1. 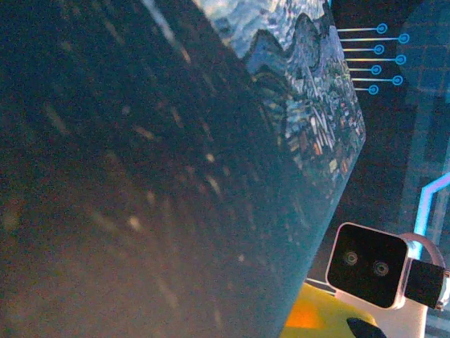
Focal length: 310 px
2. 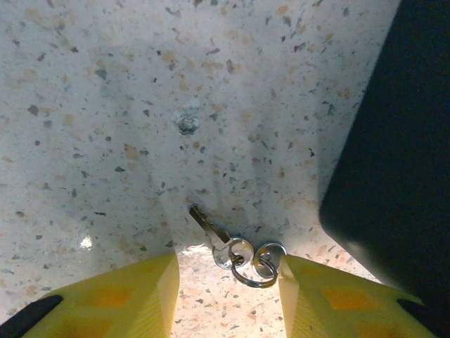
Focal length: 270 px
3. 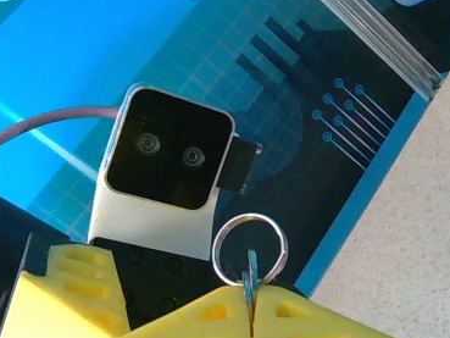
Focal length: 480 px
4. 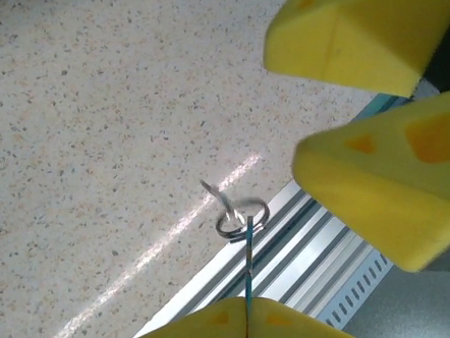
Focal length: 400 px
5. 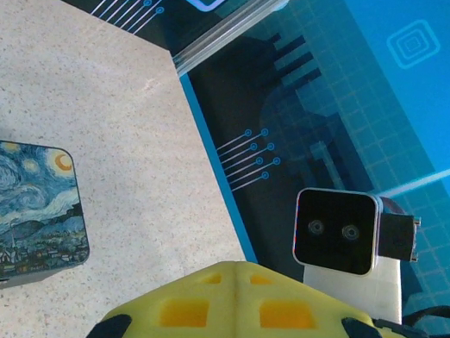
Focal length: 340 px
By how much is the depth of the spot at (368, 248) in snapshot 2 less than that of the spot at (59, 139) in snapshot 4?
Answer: 8.1 inches
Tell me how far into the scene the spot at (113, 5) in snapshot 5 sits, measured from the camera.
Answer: 25.4 inches
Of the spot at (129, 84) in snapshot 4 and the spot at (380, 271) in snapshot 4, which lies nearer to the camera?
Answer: the spot at (129, 84) in snapshot 4
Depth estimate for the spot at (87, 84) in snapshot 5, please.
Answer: 21.9 inches
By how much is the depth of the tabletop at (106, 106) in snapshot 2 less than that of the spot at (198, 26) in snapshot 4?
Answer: 9.9 inches
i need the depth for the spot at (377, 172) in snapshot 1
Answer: 24.3 inches
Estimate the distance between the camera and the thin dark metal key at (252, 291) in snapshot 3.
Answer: 3.5 inches
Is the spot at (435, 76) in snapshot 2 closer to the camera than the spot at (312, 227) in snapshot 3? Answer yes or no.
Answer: yes
